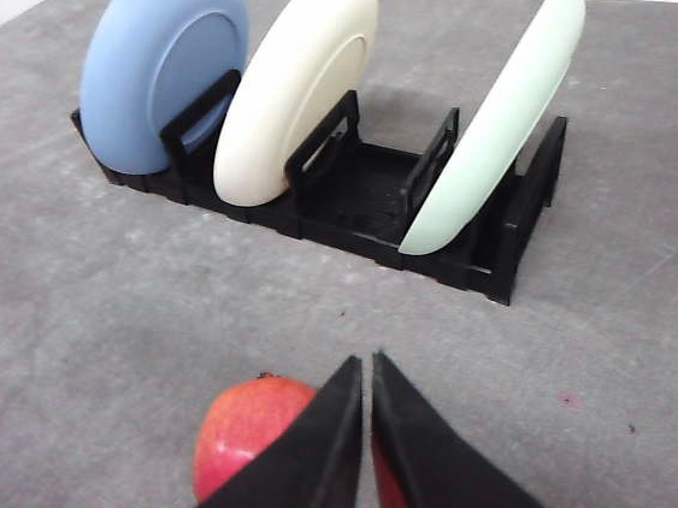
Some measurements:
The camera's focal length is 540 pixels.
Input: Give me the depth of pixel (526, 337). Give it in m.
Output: 0.35
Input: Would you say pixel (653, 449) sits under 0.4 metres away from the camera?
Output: yes
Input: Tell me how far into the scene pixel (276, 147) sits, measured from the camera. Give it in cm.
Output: 36
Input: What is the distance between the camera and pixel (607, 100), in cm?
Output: 50
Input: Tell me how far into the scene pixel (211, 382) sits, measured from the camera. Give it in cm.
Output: 37
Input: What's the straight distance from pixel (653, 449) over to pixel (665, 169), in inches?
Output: 10
